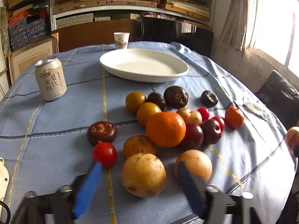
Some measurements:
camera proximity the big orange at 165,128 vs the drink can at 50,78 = big orange
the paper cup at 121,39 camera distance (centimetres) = 47.2
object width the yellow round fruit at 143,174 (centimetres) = 4.1
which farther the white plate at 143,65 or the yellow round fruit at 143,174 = white plate
